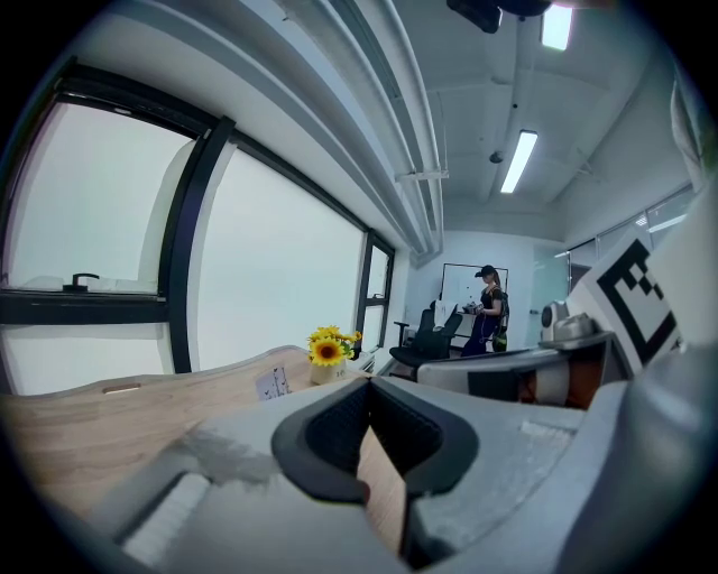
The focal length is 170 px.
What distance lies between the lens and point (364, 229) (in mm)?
1856

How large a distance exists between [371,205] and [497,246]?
2815mm

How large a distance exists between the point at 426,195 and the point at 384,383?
289.3 centimetres

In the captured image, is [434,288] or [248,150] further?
[434,288]

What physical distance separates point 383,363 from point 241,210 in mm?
2142

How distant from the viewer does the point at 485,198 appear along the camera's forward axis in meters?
2.781

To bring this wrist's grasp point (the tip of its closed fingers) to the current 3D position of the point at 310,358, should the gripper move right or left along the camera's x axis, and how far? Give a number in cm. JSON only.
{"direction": "left", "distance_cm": 17.2}

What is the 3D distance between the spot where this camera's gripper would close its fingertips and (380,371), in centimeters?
204.7

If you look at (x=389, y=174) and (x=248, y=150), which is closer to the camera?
(x=248, y=150)

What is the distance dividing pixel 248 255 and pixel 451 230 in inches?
135.58

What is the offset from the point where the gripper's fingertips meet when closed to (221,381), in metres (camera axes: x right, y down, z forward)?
(-0.426, 0.219, 0.267)

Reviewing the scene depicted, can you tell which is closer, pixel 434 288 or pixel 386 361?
pixel 386 361

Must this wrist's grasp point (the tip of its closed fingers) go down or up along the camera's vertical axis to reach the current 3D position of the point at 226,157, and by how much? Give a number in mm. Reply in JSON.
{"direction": "up", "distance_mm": 726}

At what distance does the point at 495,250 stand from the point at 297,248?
133.22 inches

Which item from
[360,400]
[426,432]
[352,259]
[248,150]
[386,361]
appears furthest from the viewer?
[386,361]

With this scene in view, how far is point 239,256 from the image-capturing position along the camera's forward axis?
2.601ft

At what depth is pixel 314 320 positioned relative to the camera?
137.3 cm

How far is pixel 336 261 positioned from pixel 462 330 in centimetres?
255.8

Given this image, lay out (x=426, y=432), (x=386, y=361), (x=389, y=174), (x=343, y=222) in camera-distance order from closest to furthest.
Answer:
(x=426, y=432)
(x=389, y=174)
(x=343, y=222)
(x=386, y=361)

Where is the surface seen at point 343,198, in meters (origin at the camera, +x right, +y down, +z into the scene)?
(-0.159, -0.770, 1.321)

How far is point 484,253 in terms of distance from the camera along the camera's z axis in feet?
9.108

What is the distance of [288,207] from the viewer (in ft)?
3.370

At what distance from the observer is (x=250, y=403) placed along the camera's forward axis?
1.101 ft

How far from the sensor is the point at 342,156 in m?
0.911

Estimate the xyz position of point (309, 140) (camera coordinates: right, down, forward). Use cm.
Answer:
(-27.7, -77.4, 68.5)

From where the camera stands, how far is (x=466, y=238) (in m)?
2.940

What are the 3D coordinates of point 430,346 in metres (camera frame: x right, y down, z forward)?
(0.737, 0.626, 1.725)
